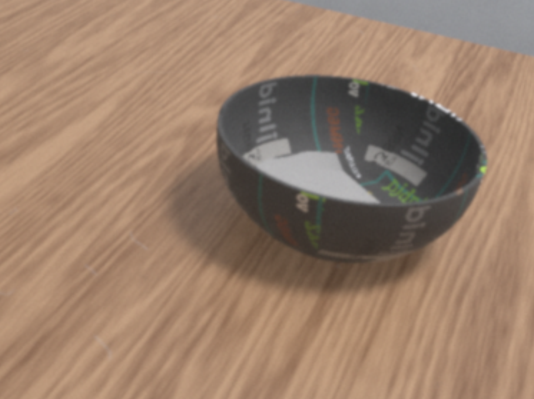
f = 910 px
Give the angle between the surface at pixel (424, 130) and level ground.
Approx. 78 deg.
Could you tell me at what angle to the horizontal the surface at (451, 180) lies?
Approx. 64 deg.
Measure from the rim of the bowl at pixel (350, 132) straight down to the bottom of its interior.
Approx. 3 centimeters.
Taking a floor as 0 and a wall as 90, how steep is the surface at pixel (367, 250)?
Approx. 60 deg.
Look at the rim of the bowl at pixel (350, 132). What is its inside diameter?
Approx. 8 centimeters.
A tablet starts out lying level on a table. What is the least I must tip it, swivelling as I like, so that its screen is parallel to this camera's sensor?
Approx. 58 deg.
